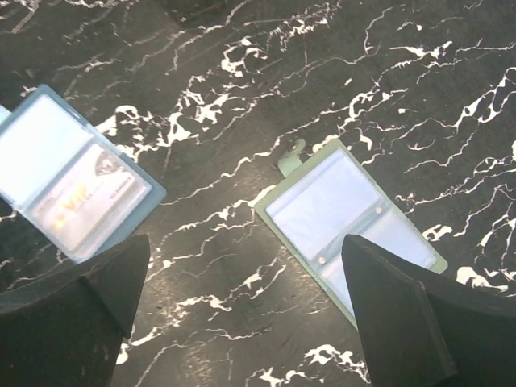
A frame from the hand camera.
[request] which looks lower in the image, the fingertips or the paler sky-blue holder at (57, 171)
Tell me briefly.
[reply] In the image, the fingertips appear lower than the paler sky-blue holder at (57, 171).
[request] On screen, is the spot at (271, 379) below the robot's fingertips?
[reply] Yes.
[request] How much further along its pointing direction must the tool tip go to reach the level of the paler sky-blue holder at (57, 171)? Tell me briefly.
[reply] 0.141 m or so.
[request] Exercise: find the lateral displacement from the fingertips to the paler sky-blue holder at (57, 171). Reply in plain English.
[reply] 0.171 m to the left to line up with the paler sky-blue holder at (57, 171).
